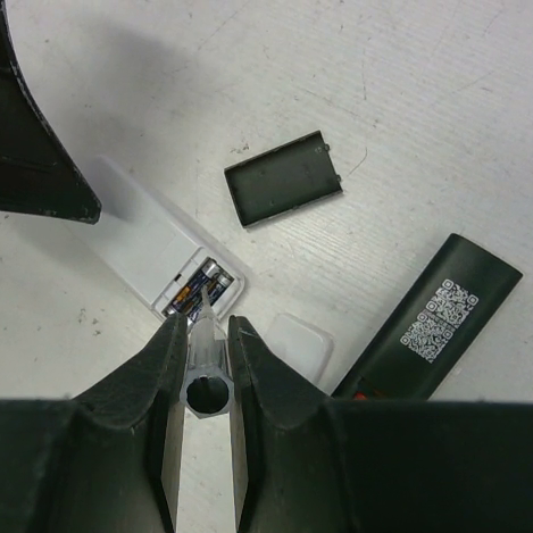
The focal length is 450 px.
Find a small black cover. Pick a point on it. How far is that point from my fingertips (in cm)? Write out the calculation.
Where the fingertips would meet: at (206, 327), depth: about 14.9 cm
Small black cover: at (292, 175), depth: about 26.4 cm
Forward = object depth - fingertip depth = 26.4 - 14.9 = 11.5 cm
Right of the fingertips: about 4.8 cm
Down from the fingertips: about -7.5 cm
Total distance = sqrt(forward^2 + right^2 + down^2) = sqrt(11.5^2 + 4.8^2 + (-7.5)^2) = 14.5 cm
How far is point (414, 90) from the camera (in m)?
0.253
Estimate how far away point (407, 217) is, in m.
0.249
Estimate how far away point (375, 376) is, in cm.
23.4
